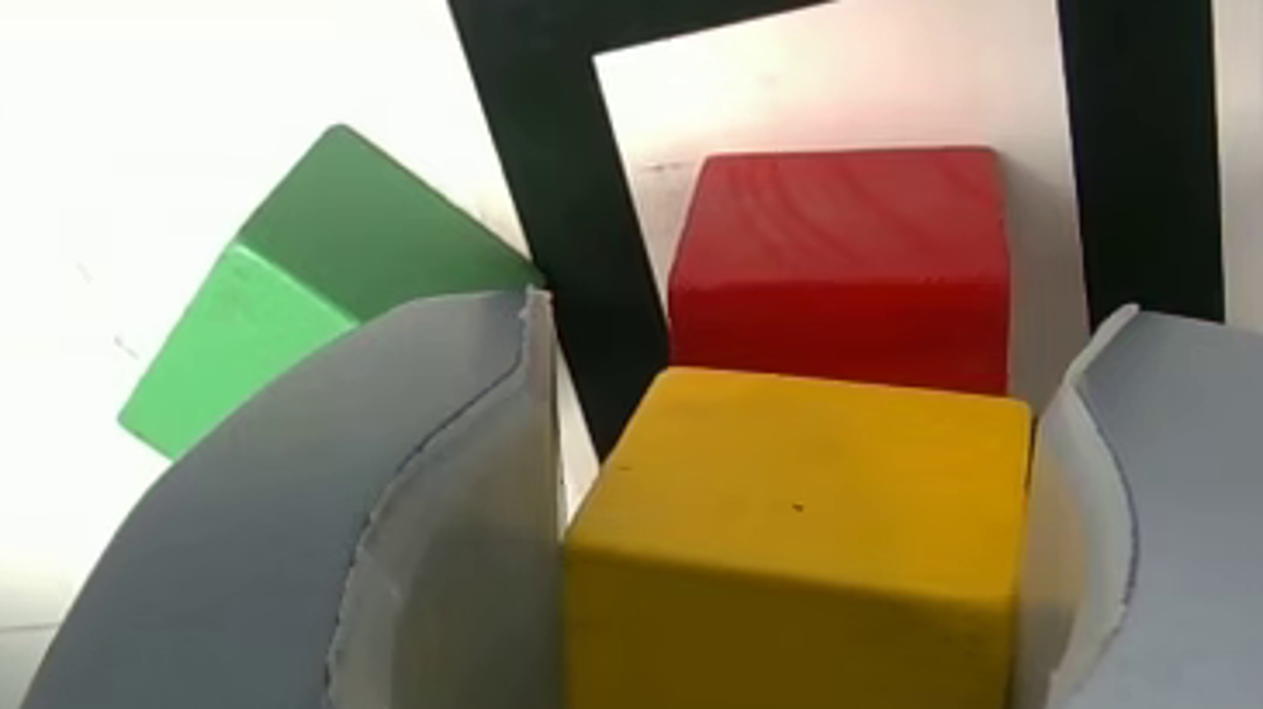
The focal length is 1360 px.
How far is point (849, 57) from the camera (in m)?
0.183
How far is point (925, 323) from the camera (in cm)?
15.6
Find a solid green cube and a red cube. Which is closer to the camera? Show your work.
Solid green cube: at (354, 236), depth ≈ 18.7 cm
Red cube: at (828, 264), depth ≈ 16.1 cm
Compare the depths: 16.1 < 18.7
Closer: red cube
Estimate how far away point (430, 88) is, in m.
0.198
